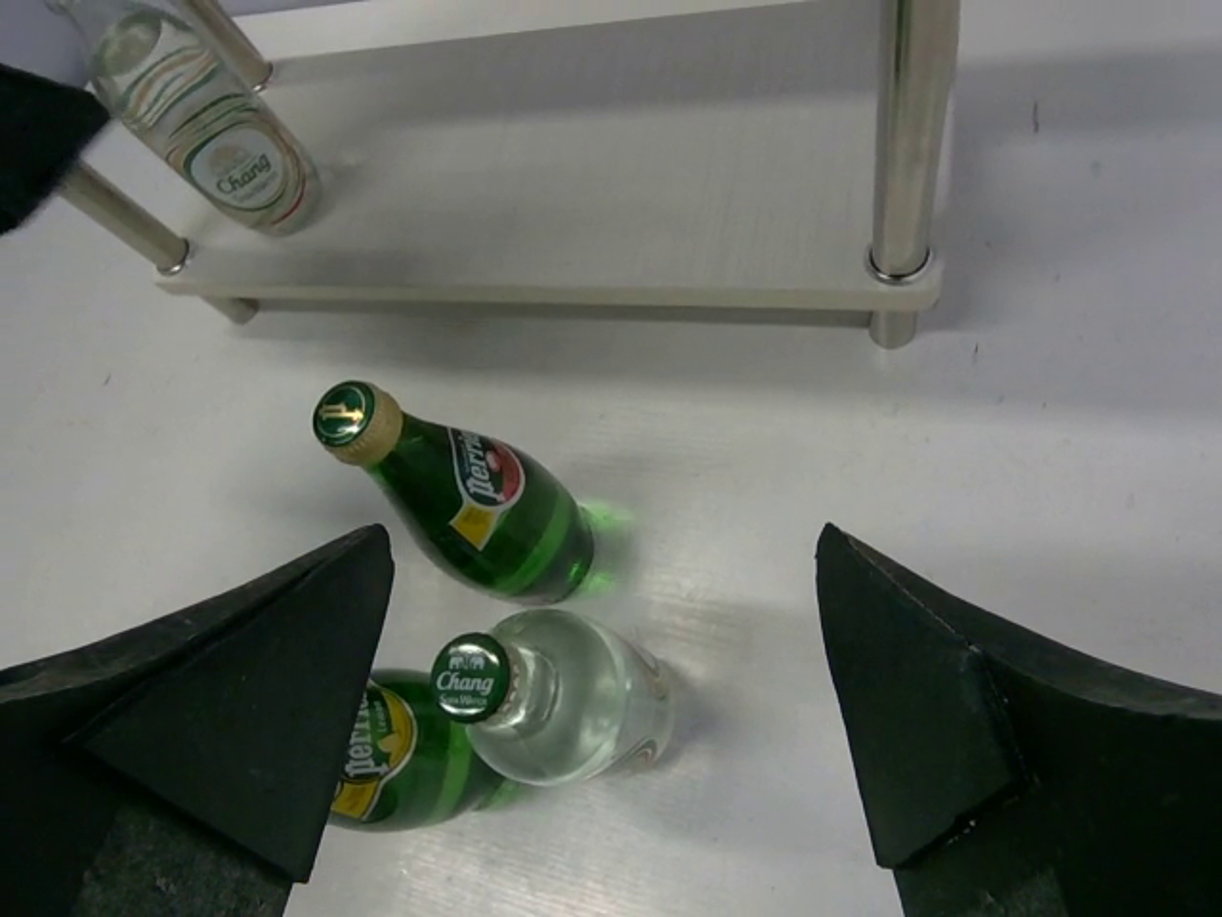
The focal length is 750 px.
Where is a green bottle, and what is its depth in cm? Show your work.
Pixel: (485, 511)
Endpoints: (423, 547), (479, 435)
Apparent size = √((479 - 423)² + (547 - 435)²) = 125 px
True size ≈ 5.2 cm
Depth = focal length · true size / apparent size = 750 · 5.2 / 125 = 31.2 cm
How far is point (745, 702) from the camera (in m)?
0.36
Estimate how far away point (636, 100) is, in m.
0.44
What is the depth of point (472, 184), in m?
0.45
